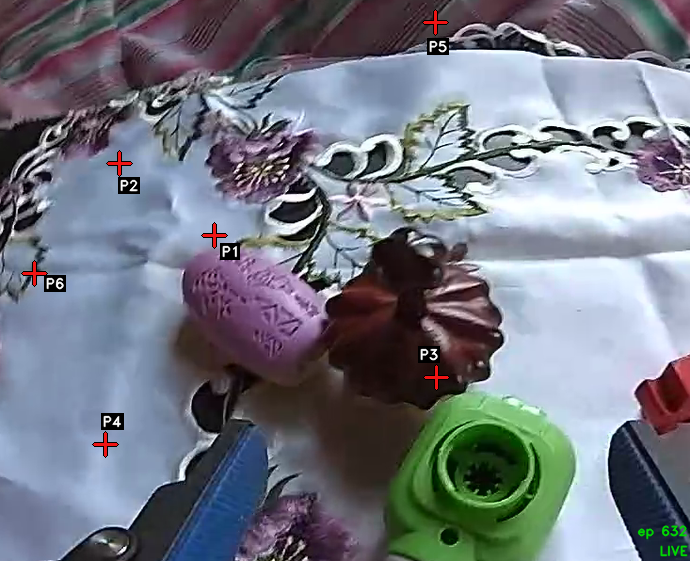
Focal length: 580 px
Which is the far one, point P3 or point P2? point P2
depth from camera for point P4 22 centimeters
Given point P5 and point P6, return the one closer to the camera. point P6
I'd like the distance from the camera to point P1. 28 centimeters
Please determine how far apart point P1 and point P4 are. 12 centimeters
